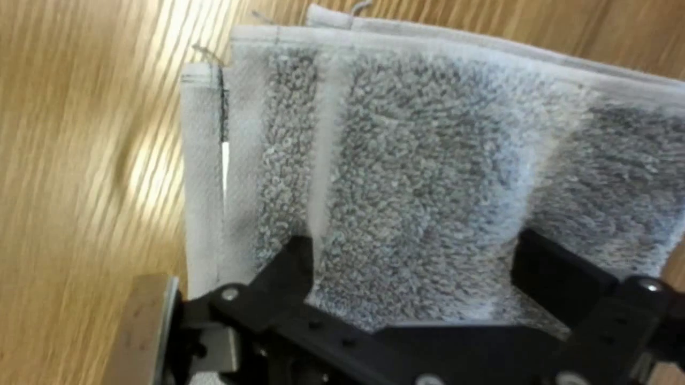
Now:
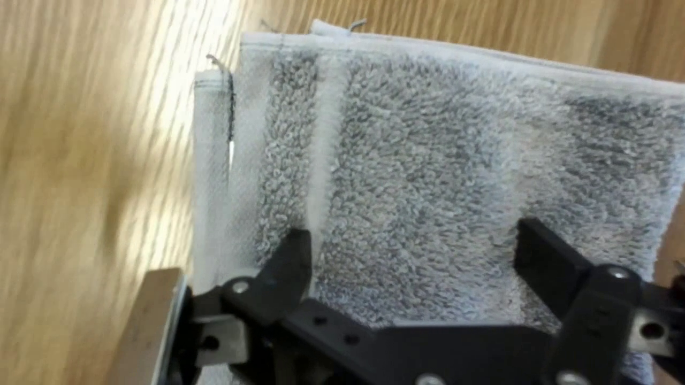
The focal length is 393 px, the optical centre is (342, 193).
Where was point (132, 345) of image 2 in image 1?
on the gripper
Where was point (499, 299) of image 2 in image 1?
hidden
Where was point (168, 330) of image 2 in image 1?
on the gripper
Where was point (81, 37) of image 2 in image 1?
out of view
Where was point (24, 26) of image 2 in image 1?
out of view
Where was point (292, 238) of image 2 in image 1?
moved
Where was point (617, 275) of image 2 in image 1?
on the gripper
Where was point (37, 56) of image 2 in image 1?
out of view
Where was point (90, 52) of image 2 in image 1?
out of view
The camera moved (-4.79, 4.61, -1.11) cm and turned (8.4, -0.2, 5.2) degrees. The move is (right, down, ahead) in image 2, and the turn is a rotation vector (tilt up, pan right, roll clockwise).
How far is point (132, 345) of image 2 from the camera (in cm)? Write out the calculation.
Same point in image 1: it moves with the camera, so can't triangulate
Estimated depth ≈ 8.4 cm
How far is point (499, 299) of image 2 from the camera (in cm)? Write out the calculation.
Same point in image 1: hidden, so can't triangulate
Estimated depth ≈ 16.0 cm
